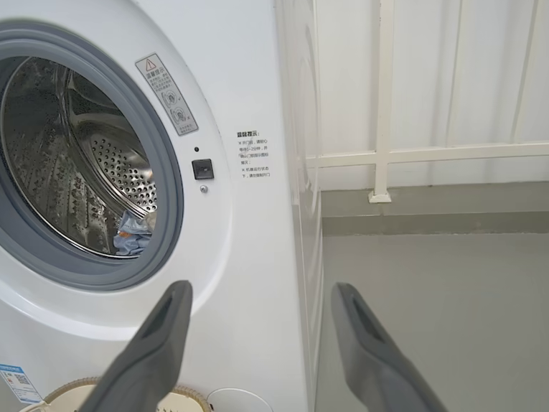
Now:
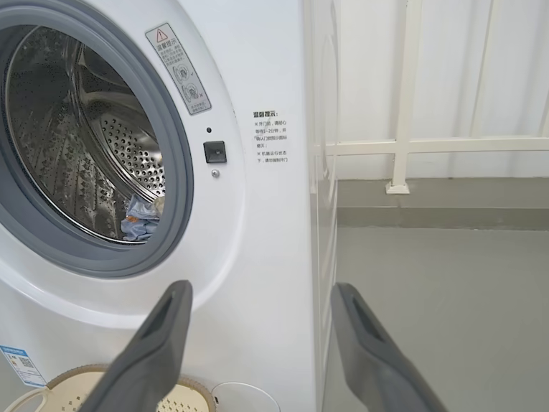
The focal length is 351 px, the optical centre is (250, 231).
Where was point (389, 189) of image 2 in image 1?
[371, 198]
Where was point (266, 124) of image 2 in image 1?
[249, 143]
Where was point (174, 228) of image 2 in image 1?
[166, 241]
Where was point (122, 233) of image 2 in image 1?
[115, 248]
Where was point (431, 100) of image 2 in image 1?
[408, 112]
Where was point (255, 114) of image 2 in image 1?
[239, 134]
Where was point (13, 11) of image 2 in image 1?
[11, 43]
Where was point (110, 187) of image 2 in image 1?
[101, 205]
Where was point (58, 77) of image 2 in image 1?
[48, 100]
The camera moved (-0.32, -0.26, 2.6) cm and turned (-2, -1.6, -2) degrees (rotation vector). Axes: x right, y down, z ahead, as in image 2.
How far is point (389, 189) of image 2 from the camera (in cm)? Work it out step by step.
Match in image 1: (371, 198)
Lens distortion: small
Corrected for the turn = (371, 198) rotated by (2, 1.6, 2) degrees = (384, 190)
Shift in x = 384 − 389 = -5 px, too small to triangulate
Depth by eye ≈ 108.5 cm
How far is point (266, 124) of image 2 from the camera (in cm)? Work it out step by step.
Match in image 1: (249, 143)
Lens distortion: small
Corrected for the turn = (249, 143) rotated by (2, 1.6, 2) degrees = (262, 130)
Shift in y = 130 − 124 = 6 px, too small to triangulate
Depth by eye ≈ 31.2 cm
